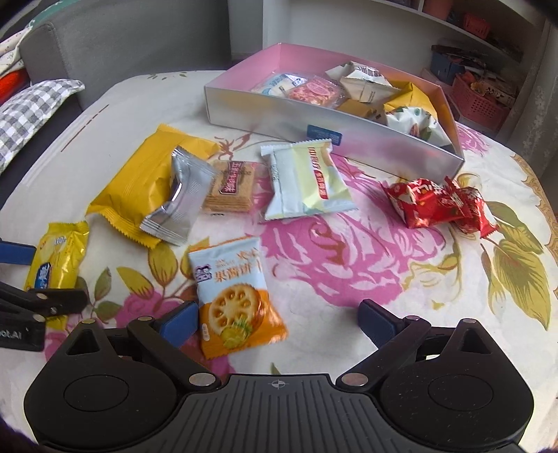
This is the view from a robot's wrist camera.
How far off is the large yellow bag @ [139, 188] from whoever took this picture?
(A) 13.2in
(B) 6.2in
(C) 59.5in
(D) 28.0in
B

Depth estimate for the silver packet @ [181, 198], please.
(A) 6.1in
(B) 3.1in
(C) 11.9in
A

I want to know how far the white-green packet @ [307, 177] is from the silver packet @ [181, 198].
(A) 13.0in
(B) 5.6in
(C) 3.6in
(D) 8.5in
C

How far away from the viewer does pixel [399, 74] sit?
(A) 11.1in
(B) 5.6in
A

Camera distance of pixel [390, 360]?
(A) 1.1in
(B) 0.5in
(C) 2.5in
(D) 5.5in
C

